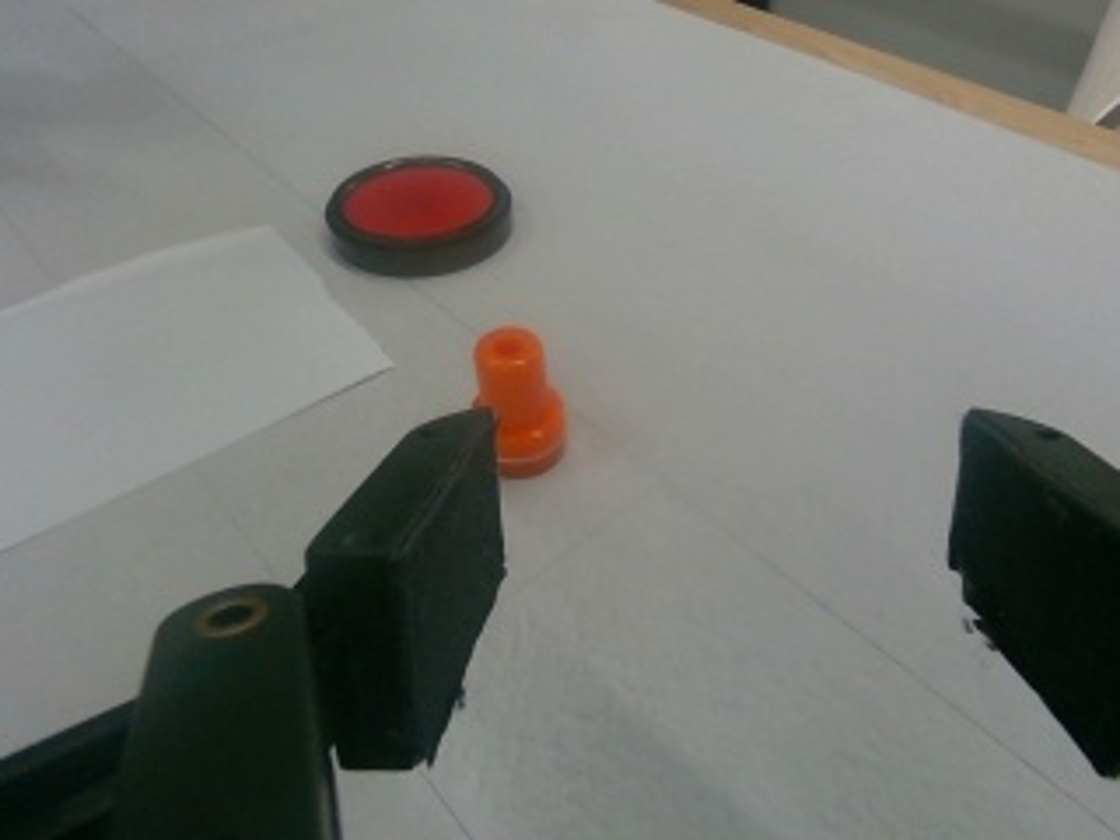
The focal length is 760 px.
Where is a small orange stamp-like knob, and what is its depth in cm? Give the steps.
Pixel: (519, 393)
Edge pixels: (496, 330), (541, 470)
Span in pixels = √((541 - 496)² + (470 - 330)²) = 147 px
Actual span ≈ 4.0 cm
Depth = focal length × actual span / span in pixels = 760 × 4.0 / 147 = 20.7 cm
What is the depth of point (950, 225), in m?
0.32
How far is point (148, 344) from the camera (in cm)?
24.4
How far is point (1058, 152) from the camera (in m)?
0.37
